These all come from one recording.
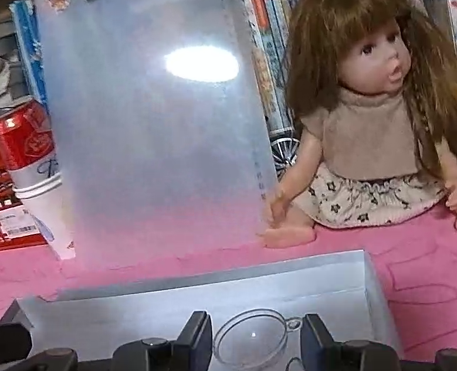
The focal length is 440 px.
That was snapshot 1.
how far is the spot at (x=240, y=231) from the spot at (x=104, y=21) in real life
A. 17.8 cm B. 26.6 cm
B
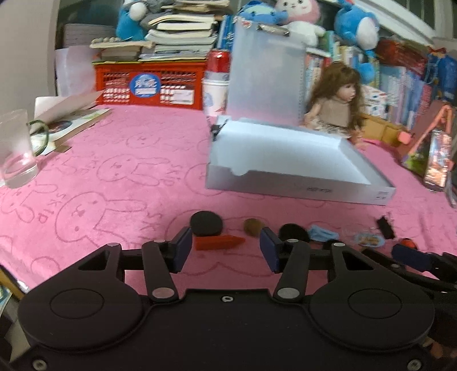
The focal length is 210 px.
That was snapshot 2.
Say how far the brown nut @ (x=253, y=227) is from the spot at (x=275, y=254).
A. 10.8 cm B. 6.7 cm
A
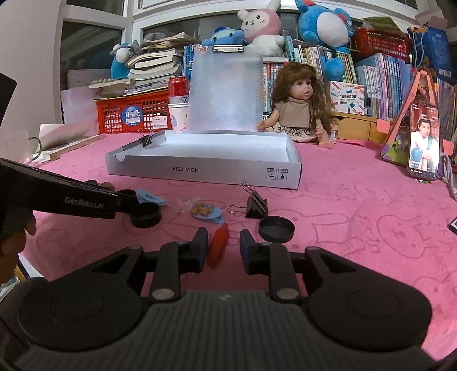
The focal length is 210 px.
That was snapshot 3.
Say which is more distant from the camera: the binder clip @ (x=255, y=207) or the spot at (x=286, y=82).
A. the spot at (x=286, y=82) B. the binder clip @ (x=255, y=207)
A
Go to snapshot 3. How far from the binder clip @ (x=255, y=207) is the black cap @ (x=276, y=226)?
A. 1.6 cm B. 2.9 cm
B
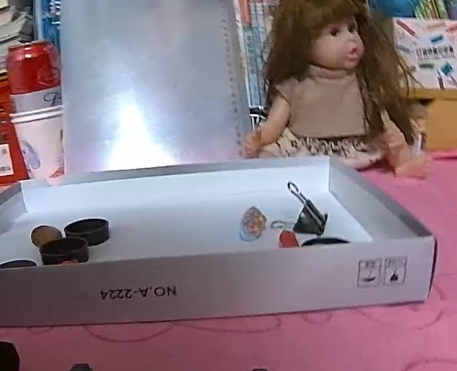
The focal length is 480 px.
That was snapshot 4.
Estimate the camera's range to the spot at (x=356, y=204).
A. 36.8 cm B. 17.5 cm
A
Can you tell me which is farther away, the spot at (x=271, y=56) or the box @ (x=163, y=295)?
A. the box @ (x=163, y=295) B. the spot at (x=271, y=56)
B
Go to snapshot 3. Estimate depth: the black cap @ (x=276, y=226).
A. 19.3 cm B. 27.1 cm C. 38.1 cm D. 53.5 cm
A
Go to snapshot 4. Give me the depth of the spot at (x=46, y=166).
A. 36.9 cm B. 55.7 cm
B
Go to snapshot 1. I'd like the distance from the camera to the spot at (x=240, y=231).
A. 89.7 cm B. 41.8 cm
B
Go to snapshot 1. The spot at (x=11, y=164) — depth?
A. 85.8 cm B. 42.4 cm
B
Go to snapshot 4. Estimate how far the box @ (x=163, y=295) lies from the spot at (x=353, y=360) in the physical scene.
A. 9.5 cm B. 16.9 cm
A
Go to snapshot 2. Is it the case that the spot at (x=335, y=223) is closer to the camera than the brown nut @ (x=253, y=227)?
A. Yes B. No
B
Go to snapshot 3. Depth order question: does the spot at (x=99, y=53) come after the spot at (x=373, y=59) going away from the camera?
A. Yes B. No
A
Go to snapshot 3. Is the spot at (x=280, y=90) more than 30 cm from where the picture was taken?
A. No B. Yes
B
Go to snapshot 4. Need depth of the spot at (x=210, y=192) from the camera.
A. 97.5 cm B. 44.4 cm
B
